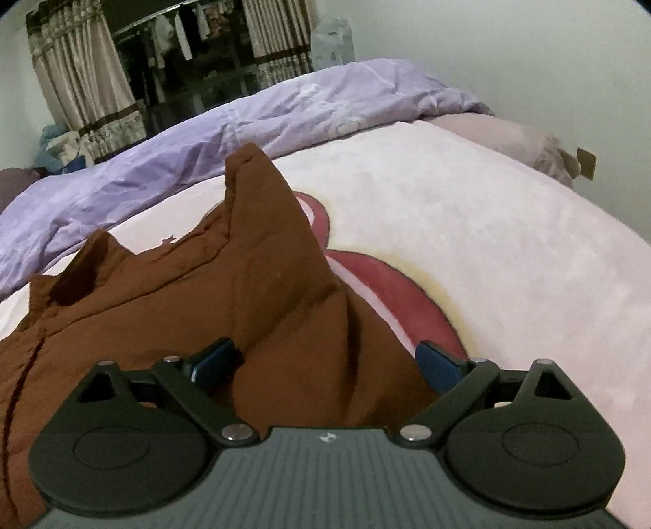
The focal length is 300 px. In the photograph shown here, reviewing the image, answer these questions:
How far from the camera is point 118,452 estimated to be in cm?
4.3

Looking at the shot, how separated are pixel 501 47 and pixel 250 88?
2.77 m

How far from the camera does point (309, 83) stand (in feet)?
2.16

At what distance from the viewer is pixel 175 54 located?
204.6cm

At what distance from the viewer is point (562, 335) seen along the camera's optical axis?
0.460 ft

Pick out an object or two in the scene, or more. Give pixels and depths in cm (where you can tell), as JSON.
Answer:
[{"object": "jacket", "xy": [252, 293]}, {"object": "spread", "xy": [468, 228], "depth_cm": 23.6}]

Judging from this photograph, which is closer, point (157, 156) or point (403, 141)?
point (403, 141)

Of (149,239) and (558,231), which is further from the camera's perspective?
(149,239)

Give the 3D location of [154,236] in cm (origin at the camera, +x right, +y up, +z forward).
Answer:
(-23.8, 5.5, 36.2)

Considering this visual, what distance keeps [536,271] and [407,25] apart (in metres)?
1.72

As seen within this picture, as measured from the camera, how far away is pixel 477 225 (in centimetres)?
23.7

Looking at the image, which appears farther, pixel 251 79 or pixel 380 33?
pixel 251 79

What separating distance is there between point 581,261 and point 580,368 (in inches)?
3.98

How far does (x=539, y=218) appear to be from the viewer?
0.744 ft

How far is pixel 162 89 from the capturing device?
7.732 feet

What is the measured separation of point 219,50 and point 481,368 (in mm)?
3345

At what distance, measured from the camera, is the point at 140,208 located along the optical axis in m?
0.48

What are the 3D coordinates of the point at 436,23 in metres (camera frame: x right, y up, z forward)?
(0.502, 1.203, 1.011)
